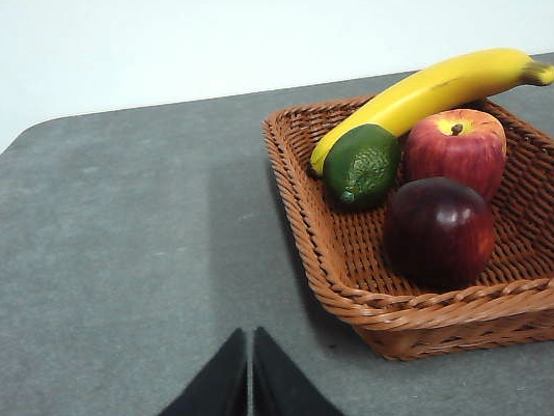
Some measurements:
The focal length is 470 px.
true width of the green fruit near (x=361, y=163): 5.3 centimeters.
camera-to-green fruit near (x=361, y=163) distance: 34.8 centimeters.
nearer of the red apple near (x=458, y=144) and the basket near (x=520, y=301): The basket.
